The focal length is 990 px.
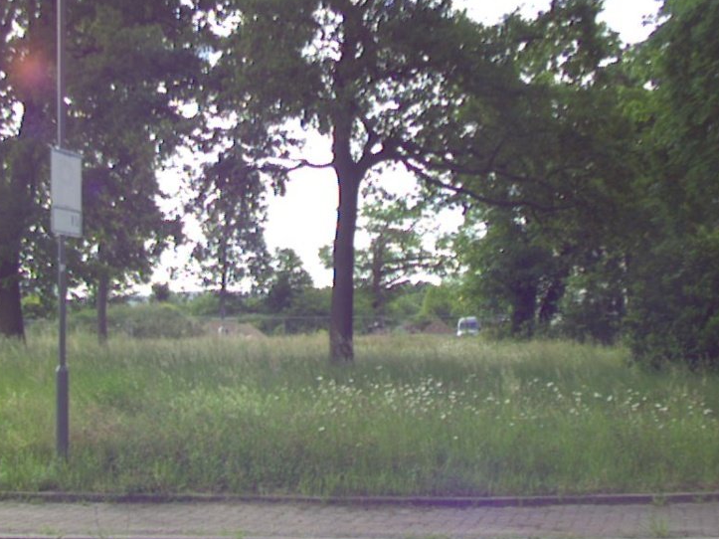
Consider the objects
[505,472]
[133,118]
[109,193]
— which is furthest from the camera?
[109,193]

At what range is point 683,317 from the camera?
2439 cm

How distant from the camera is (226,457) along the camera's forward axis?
8603mm

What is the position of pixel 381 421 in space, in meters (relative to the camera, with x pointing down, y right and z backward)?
(1.43, 0.18, -9.75)

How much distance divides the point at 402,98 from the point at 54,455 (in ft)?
58.5

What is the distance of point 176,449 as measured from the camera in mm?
8768

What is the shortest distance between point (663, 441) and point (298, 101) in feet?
46.8

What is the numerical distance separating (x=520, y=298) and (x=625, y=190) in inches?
1020

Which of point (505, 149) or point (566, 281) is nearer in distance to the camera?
point (505, 149)

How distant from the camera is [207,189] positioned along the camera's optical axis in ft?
81.6

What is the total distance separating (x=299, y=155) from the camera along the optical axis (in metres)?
26.7

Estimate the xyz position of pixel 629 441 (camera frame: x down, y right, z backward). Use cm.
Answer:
(149, 237, -929)

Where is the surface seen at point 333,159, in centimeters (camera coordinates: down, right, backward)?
(-265, -71, -2499)

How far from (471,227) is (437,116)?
74.9ft

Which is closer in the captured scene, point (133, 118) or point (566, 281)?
point (133, 118)

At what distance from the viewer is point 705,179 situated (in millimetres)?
16380

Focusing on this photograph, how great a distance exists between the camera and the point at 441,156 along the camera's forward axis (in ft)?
85.9

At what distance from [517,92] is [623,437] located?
41.5 feet

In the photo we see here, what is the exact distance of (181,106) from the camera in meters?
23.6

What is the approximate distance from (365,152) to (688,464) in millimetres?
16402

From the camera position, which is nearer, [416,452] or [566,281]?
[416,452]

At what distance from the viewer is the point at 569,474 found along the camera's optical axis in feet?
29.6

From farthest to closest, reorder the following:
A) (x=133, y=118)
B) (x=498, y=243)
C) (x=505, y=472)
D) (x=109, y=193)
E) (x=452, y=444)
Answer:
(x=498, y=243) > (x=109, y=193) > (x=133, y=118) > (x=452, y=444) > (x=505, y=472)
